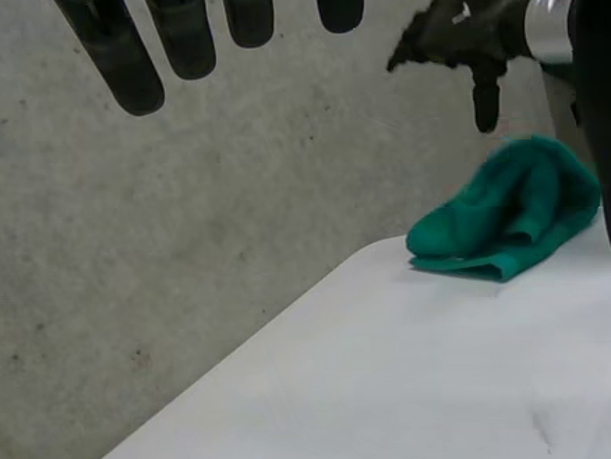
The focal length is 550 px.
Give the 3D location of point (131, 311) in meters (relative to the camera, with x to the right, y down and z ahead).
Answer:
(-0.217, 0.104, 0.710)

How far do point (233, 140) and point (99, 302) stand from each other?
309 mm

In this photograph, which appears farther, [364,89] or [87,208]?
[364,89]

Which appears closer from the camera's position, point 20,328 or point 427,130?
point 20,328

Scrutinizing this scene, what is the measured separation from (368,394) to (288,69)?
0.625 metres

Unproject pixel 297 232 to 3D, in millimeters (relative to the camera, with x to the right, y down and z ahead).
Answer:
(-11, 5, 897)

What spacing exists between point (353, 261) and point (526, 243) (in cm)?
37.5

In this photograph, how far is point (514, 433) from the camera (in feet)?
1.137

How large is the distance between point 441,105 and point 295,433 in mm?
919

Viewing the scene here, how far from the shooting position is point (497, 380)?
408 mm

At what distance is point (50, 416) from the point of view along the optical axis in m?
0.636

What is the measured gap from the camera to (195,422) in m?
0.616

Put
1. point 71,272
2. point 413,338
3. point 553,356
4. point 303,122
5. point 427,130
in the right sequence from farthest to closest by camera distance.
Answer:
1. point 427,130
2. point 303,122
3. point 71,272
4. point 413,338
5. point 553,356

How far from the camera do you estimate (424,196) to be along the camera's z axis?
1.121m

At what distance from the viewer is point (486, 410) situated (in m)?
0.381

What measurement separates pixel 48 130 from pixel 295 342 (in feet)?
1.290

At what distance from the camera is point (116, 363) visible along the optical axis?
2.257 feet

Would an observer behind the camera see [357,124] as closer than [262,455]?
No

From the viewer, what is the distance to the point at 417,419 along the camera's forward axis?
16.20 inches

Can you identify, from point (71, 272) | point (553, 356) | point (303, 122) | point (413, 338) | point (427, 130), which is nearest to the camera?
point (553, 356)

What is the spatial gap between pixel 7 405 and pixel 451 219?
1.773 ft

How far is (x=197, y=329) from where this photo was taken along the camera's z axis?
761mm

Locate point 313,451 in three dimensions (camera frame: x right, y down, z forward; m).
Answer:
(0.007, 0.179, 0.441)
